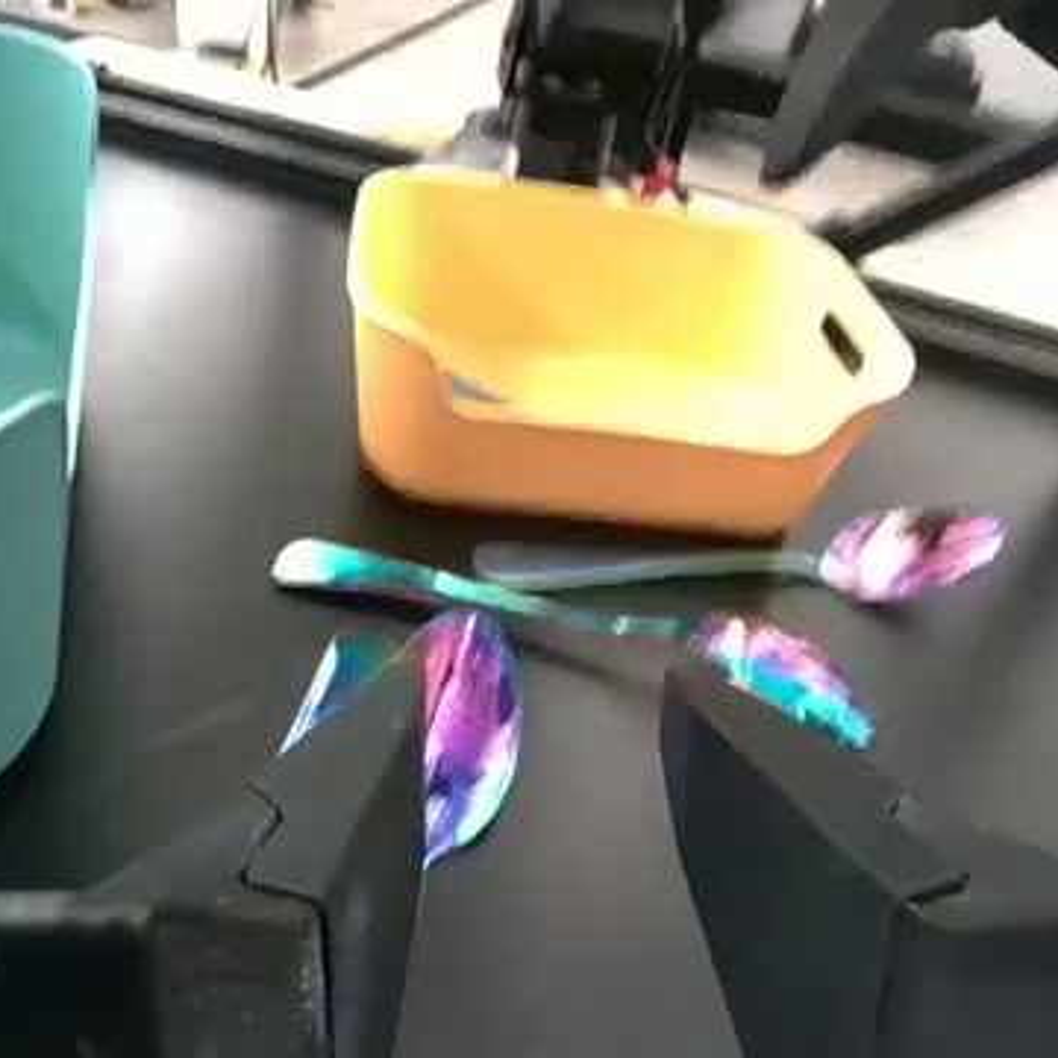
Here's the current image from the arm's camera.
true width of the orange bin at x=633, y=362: 18.7 centimeters
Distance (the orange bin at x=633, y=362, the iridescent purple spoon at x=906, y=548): 15.6 centimeters
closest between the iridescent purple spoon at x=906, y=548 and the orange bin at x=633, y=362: the iridescent purple spoon
